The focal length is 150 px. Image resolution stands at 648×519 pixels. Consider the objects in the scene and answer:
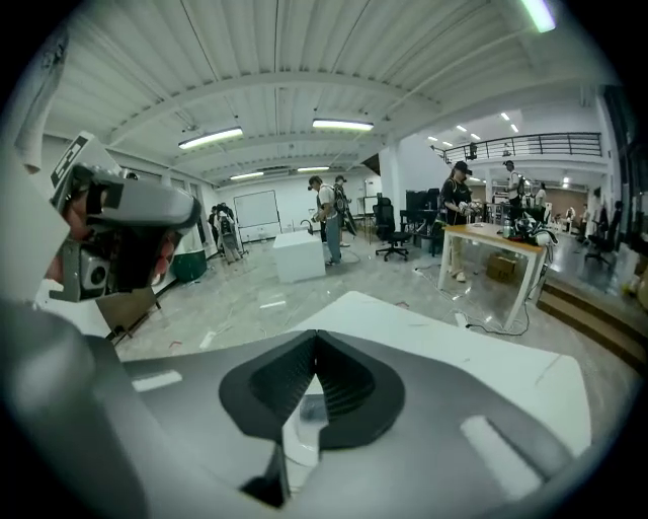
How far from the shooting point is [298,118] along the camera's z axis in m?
2.435

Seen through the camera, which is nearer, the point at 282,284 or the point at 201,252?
the point at 282,284

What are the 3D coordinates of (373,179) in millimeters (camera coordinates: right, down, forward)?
(2061, -2940, 5406)

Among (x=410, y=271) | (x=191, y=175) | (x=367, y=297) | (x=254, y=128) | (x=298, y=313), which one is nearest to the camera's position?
(x=367, y=297)

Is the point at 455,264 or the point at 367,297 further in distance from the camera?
the point at 455,264

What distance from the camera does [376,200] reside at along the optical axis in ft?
11.781

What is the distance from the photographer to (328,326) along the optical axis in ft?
1.237

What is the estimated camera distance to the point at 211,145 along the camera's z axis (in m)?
2.623

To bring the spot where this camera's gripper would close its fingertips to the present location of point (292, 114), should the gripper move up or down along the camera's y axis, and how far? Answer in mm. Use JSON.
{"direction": "up", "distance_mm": 2742}

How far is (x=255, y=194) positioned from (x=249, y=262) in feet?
6.510

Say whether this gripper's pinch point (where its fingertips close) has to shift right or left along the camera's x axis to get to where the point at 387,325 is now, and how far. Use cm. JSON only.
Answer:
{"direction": "right", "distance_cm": 17.7}

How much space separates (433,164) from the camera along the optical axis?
11.732 ft

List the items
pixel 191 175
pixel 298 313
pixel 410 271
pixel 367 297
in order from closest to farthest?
pixel 367 297, pixel 298 313, pixel 410 271, pixel 191 175

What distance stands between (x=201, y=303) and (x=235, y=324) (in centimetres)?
98.1

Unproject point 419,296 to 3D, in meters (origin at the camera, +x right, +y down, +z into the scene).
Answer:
(1.166, 0.480, 1.571)

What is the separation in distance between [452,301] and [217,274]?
4.268m

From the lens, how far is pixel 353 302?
46.0 cm

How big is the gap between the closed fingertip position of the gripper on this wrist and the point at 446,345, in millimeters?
347

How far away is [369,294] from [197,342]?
79.51 inches

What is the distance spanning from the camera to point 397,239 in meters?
2.573

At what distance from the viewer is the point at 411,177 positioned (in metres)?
3.615

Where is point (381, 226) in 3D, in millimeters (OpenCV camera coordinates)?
(1107, -526, 2629)

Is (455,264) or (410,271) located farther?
(410,271)

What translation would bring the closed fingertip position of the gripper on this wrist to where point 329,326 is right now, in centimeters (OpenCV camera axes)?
(3.2, 13.3, 27.0)

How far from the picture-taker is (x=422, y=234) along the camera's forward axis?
9.377 feet

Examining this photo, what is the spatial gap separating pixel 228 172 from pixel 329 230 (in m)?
4.363

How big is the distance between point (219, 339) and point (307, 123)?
4018 mm
